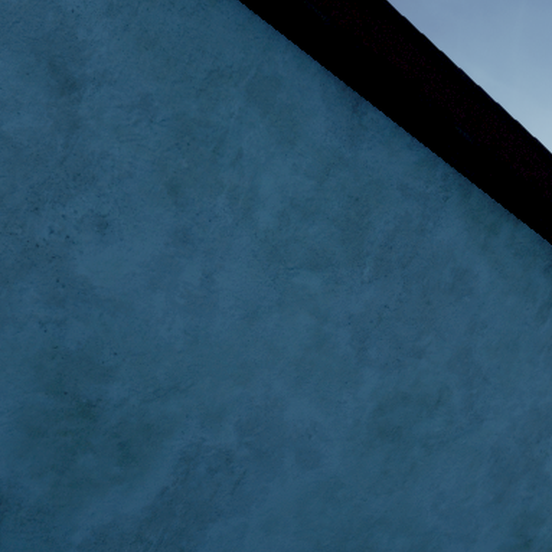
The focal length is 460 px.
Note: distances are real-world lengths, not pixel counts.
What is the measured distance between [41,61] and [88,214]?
432 mm

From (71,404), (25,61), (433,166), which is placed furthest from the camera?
(433,166)

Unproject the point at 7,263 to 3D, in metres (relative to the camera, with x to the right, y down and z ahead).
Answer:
(-0.82, -0.03, 1.59)

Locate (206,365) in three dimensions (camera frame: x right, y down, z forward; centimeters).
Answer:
(-25, 35, 178)

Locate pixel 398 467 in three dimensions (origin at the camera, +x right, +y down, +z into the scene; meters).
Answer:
(0.59, 0.92, 2.07)

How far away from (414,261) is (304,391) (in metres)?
0.71

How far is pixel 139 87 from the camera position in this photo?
1.59 m

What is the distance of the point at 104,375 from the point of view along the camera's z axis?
67.1 inches

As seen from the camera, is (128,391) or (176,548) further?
(176,548)

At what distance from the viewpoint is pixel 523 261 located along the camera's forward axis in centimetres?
202

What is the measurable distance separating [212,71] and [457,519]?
2340 mm

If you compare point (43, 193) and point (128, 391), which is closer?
point (43, 193)

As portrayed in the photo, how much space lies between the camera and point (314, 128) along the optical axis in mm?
1720

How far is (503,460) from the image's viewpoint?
2216 millimetres

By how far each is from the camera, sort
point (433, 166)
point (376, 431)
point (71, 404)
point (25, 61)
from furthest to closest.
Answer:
point (376, 431) → point (433, 166) → point (71, 404) → point (25, 61)

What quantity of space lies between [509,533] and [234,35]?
276 cm

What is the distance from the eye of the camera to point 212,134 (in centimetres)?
165

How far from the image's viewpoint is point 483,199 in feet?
6.29

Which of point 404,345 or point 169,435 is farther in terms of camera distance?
point 404,345

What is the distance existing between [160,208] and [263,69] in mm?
573

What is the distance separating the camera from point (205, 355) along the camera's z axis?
1.77m

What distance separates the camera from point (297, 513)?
78.1 inches

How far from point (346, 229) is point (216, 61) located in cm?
71
